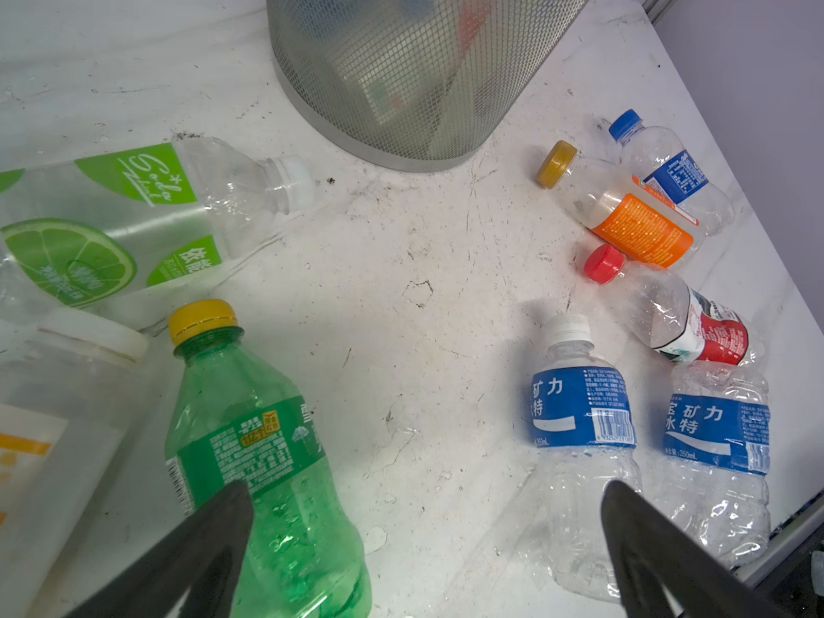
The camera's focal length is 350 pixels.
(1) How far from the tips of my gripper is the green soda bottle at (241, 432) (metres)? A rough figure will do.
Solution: 0.10
